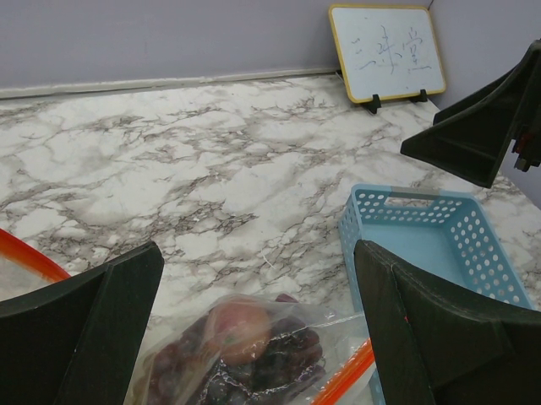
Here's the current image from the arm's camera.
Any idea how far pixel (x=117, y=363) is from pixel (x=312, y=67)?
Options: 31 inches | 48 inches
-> 31 inches
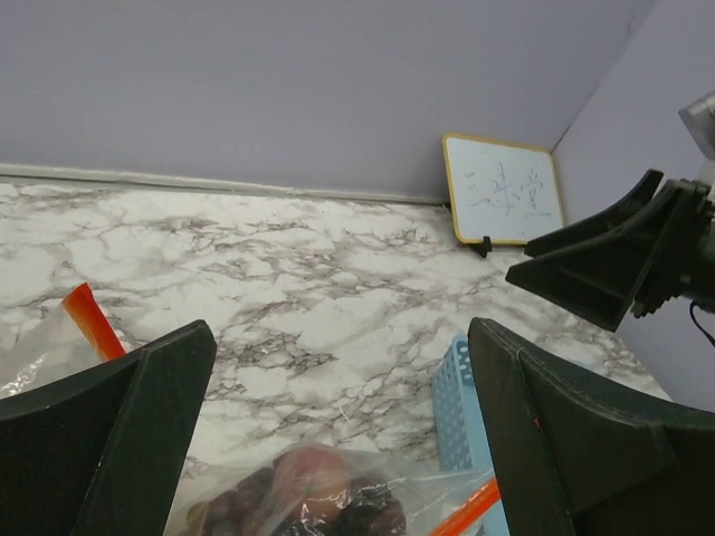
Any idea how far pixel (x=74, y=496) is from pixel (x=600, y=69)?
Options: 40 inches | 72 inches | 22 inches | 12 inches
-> 40 inches
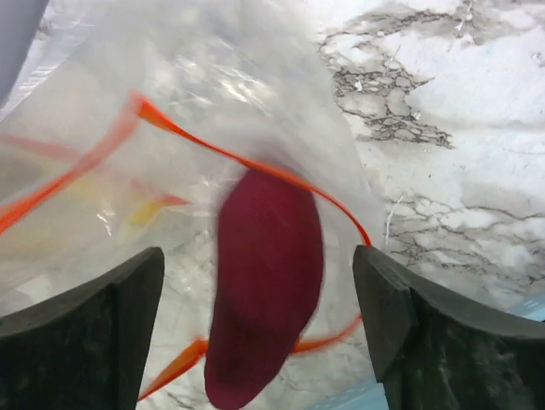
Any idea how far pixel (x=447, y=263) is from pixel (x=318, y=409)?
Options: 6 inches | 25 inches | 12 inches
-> 6 inches
